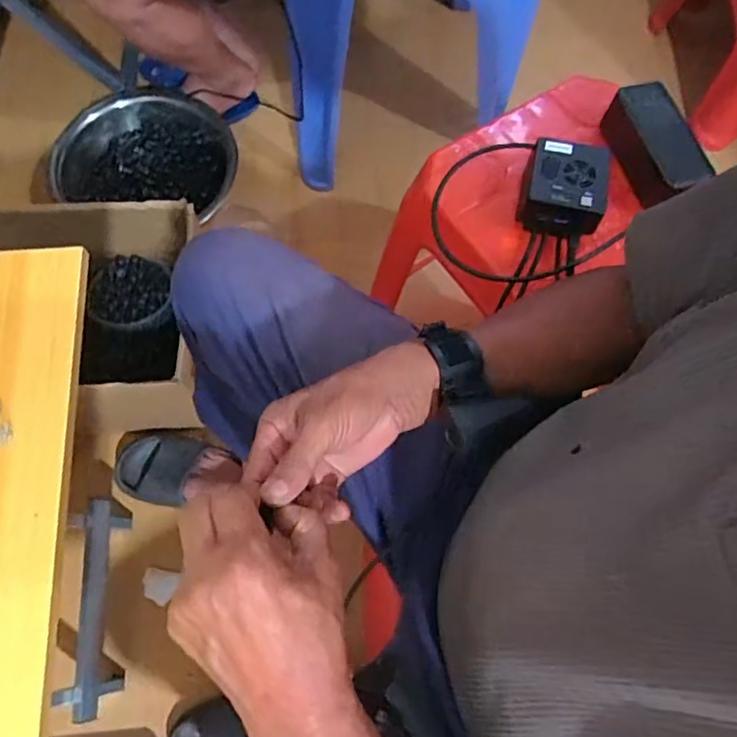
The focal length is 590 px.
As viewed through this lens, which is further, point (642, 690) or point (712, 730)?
point (642, 690)

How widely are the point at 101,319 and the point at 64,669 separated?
506 millimetres

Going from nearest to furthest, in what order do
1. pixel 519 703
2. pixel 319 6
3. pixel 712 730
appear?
pixel 712 730 < pixel 519 703 < pixel 319 6

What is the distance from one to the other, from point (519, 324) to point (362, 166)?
2.525 ft

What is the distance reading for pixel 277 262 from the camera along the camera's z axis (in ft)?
1.748

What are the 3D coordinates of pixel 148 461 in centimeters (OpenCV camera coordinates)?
(-33.5, 14.2, 89.9)

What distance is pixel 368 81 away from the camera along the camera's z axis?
43.55 inches

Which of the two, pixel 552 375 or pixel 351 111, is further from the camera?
pixel 351 111

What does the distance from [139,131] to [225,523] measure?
0.936 meters

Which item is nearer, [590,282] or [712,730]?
[712,730]

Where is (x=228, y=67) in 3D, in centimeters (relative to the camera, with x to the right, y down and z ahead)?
(-23.8, -51.2, 100.0)

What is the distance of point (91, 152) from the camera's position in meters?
0.982

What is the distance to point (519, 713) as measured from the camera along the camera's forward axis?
12.74 inches

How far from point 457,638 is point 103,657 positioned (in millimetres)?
652

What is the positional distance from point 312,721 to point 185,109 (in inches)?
40.80

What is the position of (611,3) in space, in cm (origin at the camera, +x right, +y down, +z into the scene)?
(46.7, -70.2, 113.2)

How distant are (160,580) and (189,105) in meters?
0.801

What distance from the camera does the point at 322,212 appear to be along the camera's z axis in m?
1.092

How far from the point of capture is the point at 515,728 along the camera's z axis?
0.328 metres

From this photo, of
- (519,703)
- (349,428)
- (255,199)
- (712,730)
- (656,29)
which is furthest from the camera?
(656,29)

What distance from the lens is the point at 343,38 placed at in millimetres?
863

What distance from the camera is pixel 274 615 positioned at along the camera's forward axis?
284mm

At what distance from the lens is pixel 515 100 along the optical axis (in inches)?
49.17
